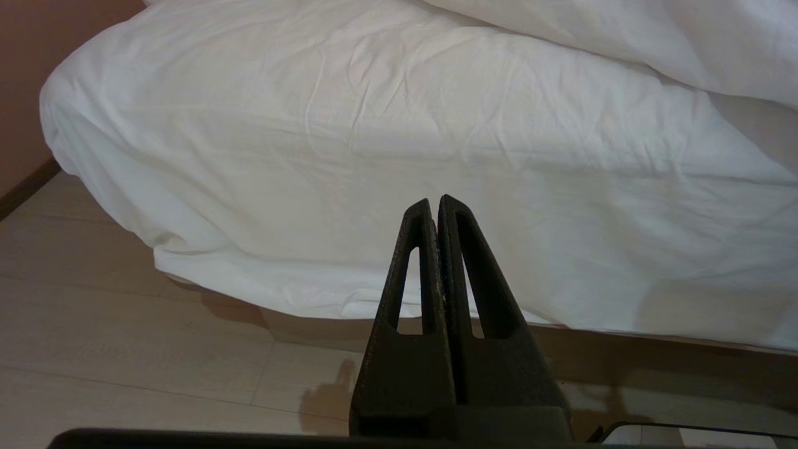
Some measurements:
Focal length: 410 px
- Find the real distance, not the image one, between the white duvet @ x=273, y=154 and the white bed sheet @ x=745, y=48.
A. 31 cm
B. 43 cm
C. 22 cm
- B. 43 cm
